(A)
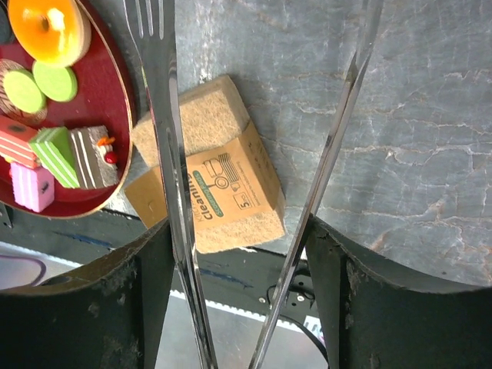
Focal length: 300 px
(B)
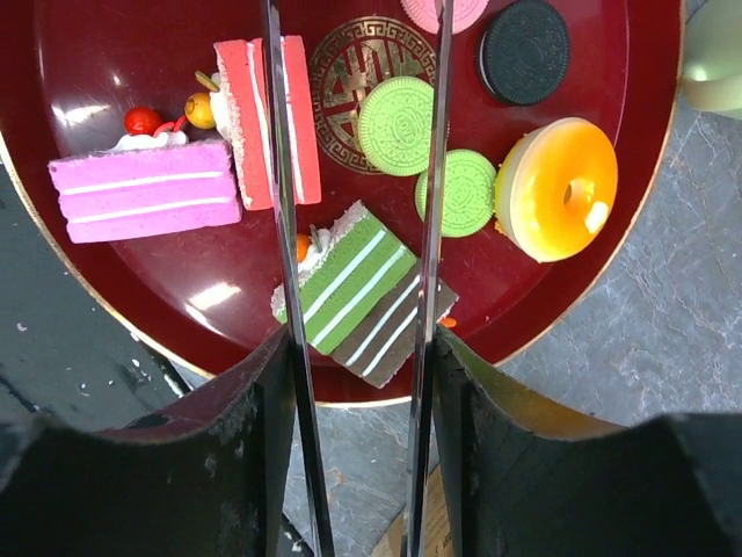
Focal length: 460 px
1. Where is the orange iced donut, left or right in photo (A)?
left
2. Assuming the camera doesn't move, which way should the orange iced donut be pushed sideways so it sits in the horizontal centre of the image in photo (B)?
left
